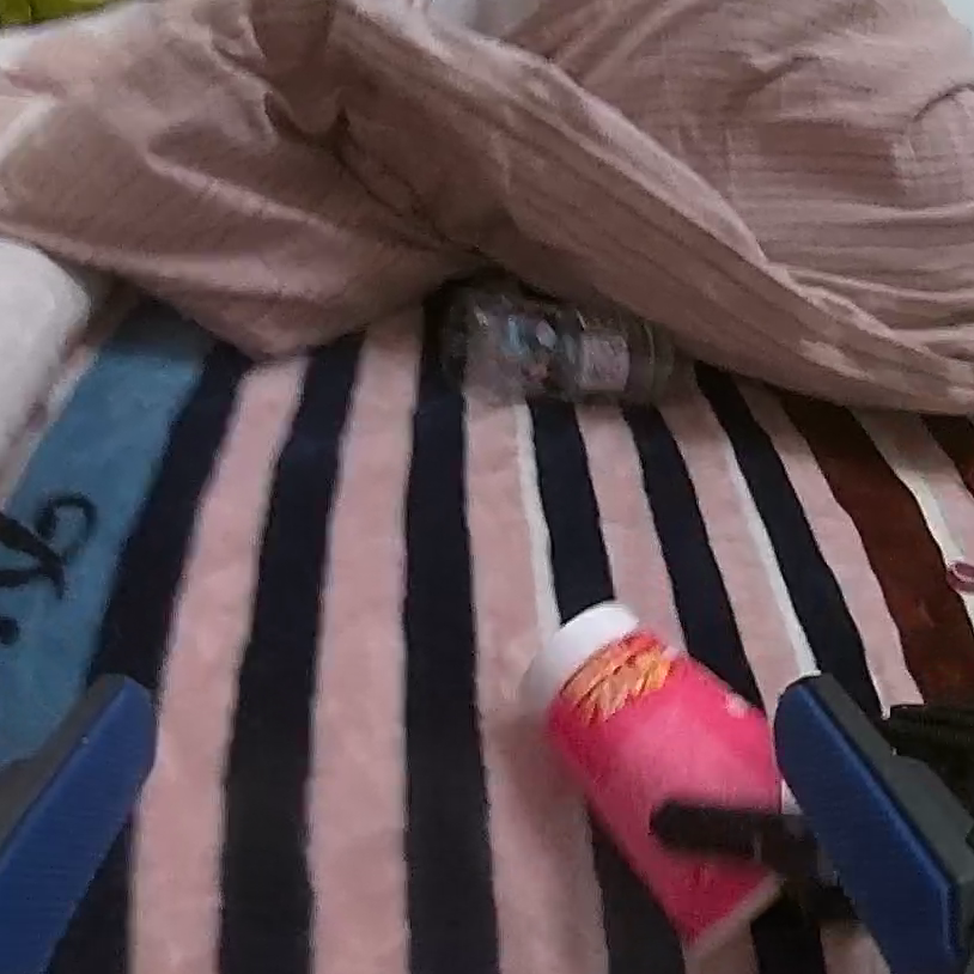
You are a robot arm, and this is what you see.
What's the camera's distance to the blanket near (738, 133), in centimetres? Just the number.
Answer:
47.3
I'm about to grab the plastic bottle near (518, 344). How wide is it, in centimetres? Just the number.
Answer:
6.0
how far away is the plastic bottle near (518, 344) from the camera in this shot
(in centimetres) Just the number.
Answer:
43.7
